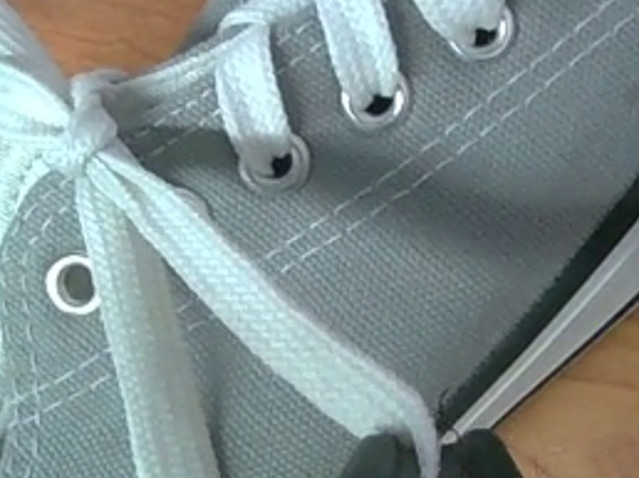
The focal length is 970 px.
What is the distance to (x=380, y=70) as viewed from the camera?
0.126m

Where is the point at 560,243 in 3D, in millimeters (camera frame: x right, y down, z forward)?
(33, 1, 132)

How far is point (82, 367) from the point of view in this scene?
0.448ft

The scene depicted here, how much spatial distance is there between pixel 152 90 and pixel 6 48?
0.081ft

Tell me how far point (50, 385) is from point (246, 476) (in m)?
0.030

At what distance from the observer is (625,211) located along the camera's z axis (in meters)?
0.131

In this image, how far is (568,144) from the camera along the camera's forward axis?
0.127 metres

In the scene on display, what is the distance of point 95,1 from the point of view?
23.2cm

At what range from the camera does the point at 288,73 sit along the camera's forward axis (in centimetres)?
12.8

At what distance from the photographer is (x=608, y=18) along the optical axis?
0.404 feet

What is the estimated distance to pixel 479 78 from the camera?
0.127 metres

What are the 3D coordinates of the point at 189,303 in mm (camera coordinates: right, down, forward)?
(-16, 8, 129)

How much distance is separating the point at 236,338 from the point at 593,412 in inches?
2.48

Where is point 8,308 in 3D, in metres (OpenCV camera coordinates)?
(-0.042, 0.009, 0.139)

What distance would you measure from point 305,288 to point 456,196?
0.024 metres

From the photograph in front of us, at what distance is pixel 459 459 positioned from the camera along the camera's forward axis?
0.085 meters

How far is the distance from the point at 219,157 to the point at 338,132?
0.64 inches

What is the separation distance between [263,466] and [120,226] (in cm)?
3.6
